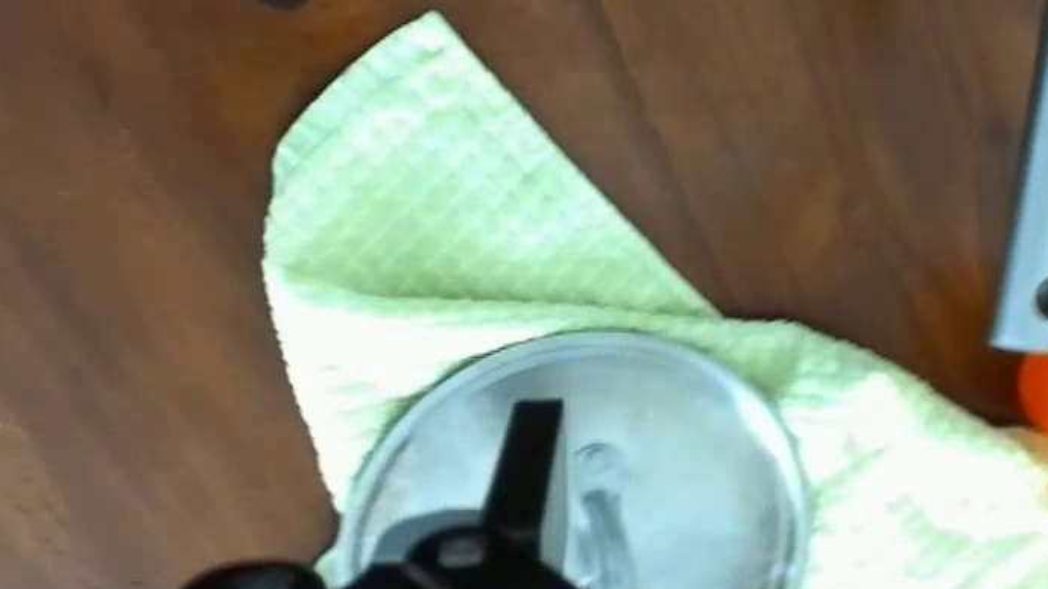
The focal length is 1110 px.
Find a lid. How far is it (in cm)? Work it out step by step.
Position in the image: (684, 456)
Edge pixels: (387, 431), (807, 520)
Size in pixels = √((807 - 387)² + (520 - 431)²) = 429 px
True size ≈ 17.8 cm
Depth = focal length × true size / size in pixels = 1110 × 17.8 / 429 = 46.1 cm
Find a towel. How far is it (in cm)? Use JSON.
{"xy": [441, 181], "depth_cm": 40.1}
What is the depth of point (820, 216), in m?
0.46
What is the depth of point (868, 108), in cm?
45.6
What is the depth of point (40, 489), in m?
0.39
